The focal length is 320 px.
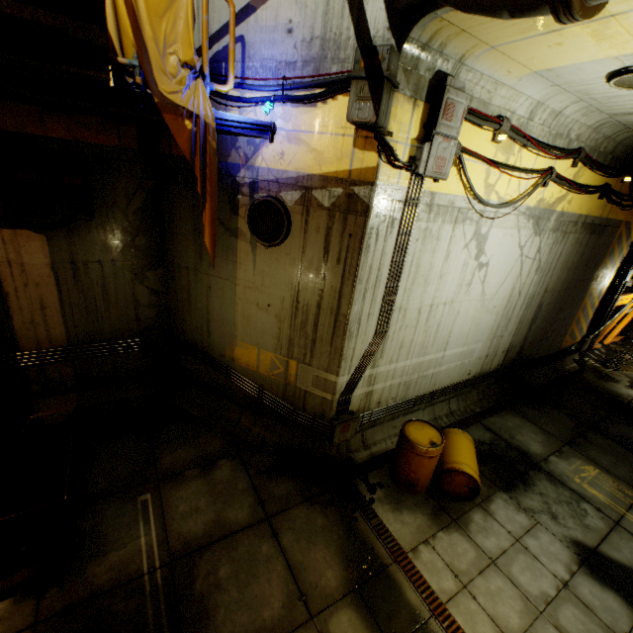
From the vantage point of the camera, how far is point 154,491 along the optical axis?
5516mm

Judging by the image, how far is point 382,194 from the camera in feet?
15.3

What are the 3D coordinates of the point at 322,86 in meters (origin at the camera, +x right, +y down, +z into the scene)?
(0.09, -3.18, 4.38)

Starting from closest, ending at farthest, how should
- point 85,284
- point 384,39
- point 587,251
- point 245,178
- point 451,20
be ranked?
point 451,20
point 384,39
point 245,178
point 85,284
point 587,251

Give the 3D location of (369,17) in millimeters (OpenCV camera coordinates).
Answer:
(657, -3717, 3932)

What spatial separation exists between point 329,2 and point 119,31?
262 centimetres

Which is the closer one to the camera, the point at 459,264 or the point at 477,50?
the point at 477,50

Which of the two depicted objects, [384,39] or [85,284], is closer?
[384,39]

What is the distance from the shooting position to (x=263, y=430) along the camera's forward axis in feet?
22.7

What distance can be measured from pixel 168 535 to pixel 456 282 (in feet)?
22.2

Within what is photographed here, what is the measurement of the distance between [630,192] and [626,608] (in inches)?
388

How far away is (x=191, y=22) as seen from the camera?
154 inches

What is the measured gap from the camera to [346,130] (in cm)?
444

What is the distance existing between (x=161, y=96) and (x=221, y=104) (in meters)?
1.20

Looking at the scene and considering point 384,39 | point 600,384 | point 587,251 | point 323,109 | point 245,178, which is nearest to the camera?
point 384,39

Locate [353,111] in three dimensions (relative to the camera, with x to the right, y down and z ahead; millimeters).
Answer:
(471, -2606, 4020)

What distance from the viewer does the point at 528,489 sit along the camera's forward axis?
6605mm

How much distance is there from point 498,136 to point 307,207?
344 centimetres

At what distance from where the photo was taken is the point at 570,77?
15.3ft

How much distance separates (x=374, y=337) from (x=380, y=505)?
3092 mm

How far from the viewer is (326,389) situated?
6008mm

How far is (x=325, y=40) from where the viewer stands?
4.20 m

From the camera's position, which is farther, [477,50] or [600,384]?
[600,384]
